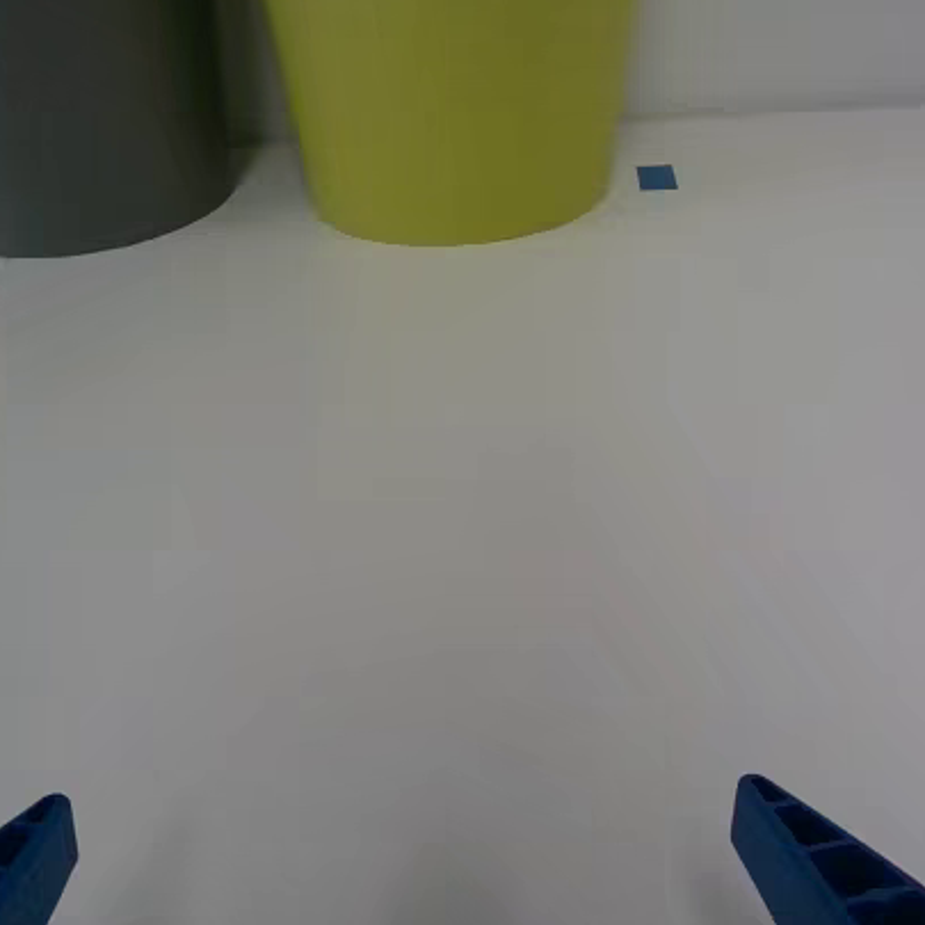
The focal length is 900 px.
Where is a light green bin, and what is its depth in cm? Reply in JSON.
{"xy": [441, 28], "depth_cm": 35.7}
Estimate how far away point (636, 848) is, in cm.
18.2
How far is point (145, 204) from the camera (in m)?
0.455
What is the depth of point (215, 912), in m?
0.179
